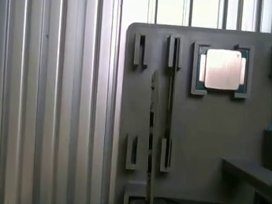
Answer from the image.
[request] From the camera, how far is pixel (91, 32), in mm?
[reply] 355 millimeters
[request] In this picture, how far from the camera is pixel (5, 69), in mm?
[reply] 351 millimeters
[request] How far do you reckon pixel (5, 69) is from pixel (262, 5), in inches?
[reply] 11.9 inches
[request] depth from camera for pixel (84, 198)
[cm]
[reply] 34.8 centimeters
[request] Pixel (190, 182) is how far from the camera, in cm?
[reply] 34.5 centimeters
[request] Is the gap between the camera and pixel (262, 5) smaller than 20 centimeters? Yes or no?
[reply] No
